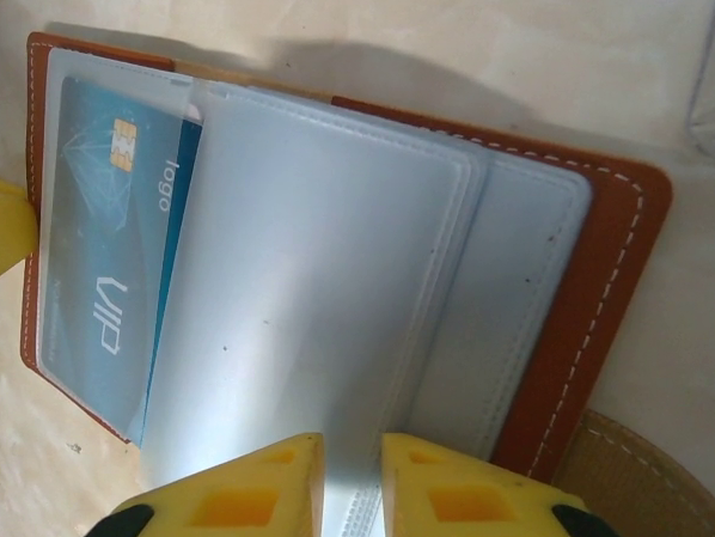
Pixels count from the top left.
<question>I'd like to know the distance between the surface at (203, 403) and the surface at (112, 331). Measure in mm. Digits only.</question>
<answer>35</answer>
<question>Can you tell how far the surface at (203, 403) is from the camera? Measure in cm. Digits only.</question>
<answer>10.5</answer>
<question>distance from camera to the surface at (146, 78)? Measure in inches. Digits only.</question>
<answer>4.0</answer>
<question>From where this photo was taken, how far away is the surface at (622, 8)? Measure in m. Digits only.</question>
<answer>0.071</answer>
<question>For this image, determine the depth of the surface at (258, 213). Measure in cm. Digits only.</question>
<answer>8.9</answer>
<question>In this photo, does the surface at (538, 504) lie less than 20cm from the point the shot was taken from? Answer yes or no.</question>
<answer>Yes</answer>
